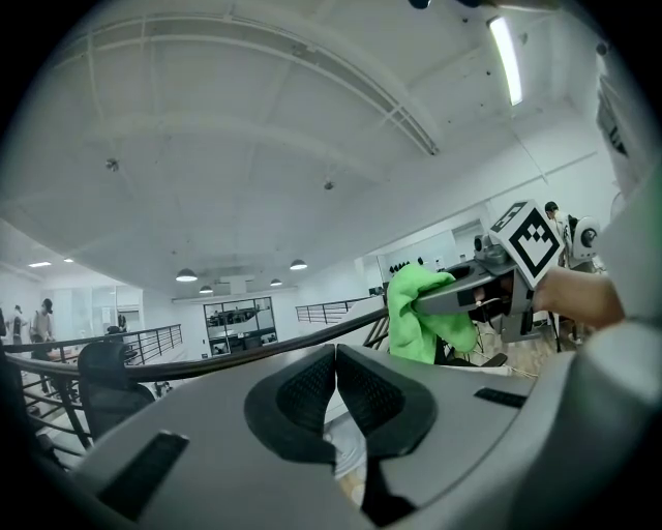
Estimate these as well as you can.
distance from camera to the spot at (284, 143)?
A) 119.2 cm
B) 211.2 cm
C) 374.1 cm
B

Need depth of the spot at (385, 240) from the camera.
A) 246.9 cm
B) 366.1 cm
B

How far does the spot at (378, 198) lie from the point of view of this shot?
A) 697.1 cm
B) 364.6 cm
B

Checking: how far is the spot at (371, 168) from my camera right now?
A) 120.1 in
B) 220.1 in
A

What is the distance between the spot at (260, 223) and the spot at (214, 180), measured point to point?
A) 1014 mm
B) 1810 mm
B

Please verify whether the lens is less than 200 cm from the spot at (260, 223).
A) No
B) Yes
A

